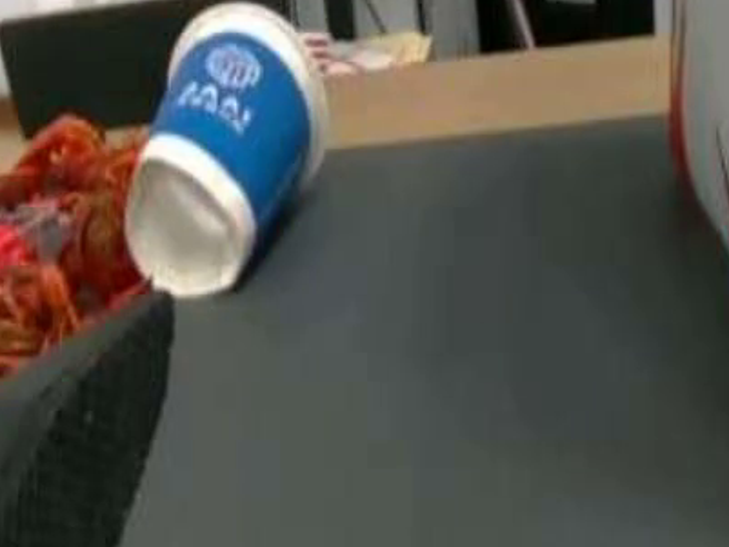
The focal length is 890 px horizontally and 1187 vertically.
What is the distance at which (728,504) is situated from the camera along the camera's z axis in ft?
0.782

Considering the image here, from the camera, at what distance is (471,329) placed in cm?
35.5

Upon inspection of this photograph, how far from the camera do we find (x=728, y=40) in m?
0.296

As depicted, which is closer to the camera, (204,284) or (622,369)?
(622,369)

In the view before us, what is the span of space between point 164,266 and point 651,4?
7.940 feet

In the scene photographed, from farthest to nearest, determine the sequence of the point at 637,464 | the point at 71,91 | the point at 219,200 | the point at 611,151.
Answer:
the point at 71,91 → the point at 611,151 → the point at 219,200 → the point at 637,464

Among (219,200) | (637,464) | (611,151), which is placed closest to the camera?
(637,464)

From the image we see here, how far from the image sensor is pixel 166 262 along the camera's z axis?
429 millimetres

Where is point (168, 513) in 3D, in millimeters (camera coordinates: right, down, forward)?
(-62, 58, 292)

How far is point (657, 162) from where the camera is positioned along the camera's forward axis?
47.6cm

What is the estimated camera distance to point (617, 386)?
300 mm

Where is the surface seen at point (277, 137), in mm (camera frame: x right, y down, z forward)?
(-43, -53, 461)

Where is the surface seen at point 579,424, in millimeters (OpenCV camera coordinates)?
(71, 37, 286)

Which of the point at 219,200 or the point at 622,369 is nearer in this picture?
the point at 622,369

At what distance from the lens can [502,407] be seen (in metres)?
0.304

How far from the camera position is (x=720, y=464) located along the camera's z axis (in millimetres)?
253

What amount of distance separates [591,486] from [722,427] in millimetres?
47

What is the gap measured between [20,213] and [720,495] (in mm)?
380

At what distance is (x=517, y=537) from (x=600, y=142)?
318 mm

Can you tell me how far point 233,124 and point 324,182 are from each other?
12.0 cm

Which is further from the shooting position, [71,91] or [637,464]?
[71,91]

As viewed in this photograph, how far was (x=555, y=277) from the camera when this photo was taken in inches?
15.02

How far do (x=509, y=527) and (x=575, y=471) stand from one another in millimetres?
29
